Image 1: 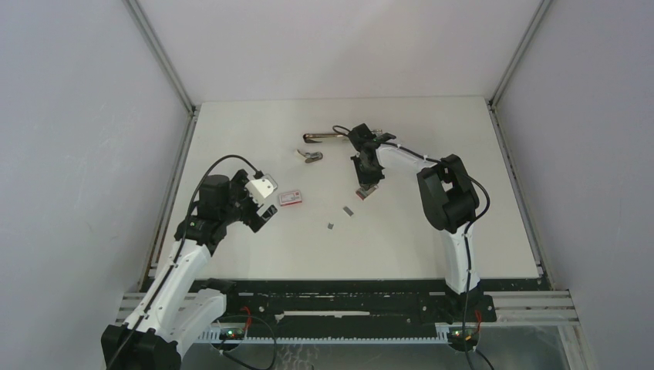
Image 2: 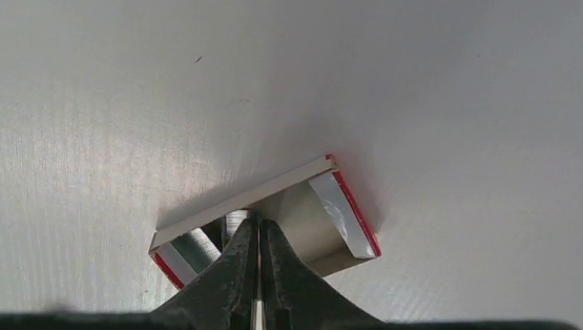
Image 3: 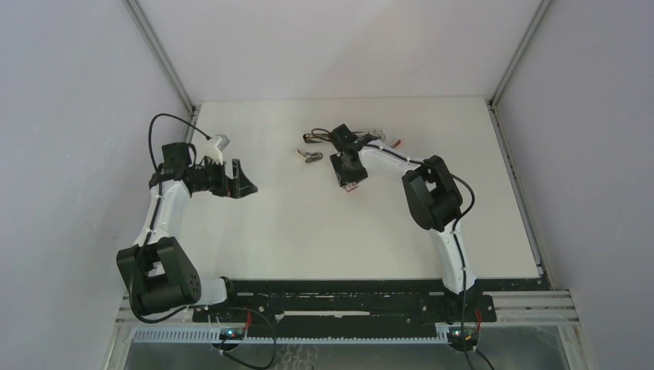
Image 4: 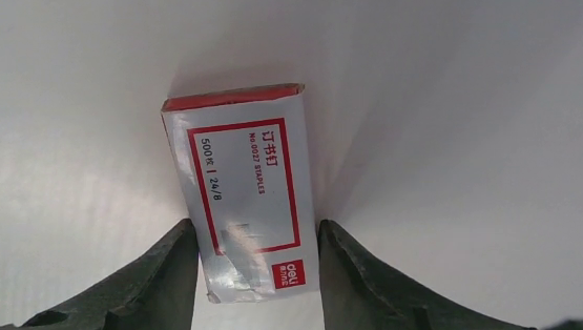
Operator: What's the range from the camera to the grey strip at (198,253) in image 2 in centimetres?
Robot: Somewhere near 14.9 centimeters.
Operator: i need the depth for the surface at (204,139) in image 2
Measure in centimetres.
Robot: 13.5 centimeters.
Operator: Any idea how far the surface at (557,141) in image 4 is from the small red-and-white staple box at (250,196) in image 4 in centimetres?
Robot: It comes to 9.6 centimeters.
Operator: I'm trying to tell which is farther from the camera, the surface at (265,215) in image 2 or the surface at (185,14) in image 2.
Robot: The surface at (265,215) in image 2, by depth.
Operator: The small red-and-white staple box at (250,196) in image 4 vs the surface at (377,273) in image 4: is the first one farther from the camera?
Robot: yes
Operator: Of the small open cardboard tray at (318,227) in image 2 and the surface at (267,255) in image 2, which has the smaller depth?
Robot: The surface at (267,255) in image 2 is closest.
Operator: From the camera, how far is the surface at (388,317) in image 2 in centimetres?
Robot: 17.8 centimeters.
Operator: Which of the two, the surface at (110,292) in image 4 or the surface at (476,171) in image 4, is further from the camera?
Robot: The surface at (476,171) in image 4, it's more distant.
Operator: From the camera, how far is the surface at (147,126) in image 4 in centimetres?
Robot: About 13.4 centimeters from the camera.
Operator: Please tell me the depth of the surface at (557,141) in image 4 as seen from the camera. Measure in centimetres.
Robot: About 14.4 centimeters.
